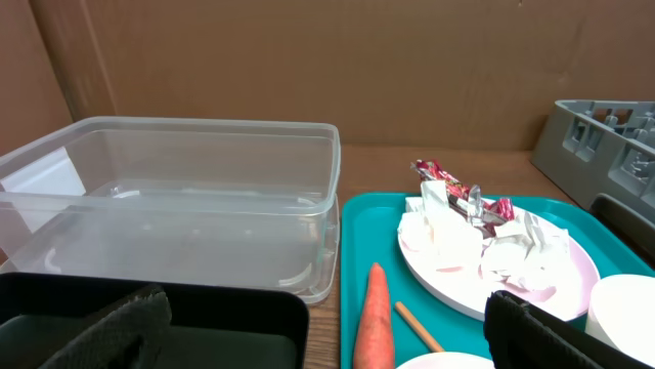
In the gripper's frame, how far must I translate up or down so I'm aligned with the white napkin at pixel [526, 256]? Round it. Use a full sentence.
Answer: The up/down offset of the white napkin at pixel [526, 256] from the tool axis, in gripper coordinates, is 13 centimeters down.
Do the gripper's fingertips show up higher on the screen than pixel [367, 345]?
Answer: Yes.
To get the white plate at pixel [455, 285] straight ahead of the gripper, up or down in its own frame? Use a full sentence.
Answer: In gripper coordinates, the vertical direction toward the white plate at pixel [455, 285] is down.
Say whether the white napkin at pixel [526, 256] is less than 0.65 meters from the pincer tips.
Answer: yes
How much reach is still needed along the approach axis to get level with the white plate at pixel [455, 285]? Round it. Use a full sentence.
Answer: The fingertips would draw even with the white plate at pixel [455, 285] after a forward move of 17 centimeters.
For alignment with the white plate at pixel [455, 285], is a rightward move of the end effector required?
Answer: yes
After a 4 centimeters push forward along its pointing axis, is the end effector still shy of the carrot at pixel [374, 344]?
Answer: yes
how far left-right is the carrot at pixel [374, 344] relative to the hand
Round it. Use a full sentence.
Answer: The lateral move that lines the hand up with the carrot at pixel [374, 344] is 3 centimeters to the right.
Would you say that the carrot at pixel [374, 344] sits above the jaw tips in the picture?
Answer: No.
